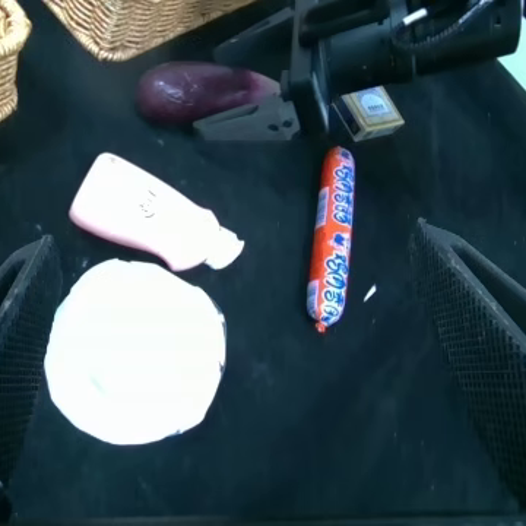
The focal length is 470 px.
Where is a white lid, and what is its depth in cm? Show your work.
Position in the image: (225, 246)
Opposite edges: (215, 269), (233, 234)
Apparent span = sqrt((233 - 215)^2 + (269 - 234)^2) = 39 px
True span ≈ 2.8 cm
Distance = focal length * true span / apparent span = 470 * 2.8 / 39 = 33.7 cm
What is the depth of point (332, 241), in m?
0.362
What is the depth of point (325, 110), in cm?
31.8
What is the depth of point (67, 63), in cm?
35.9
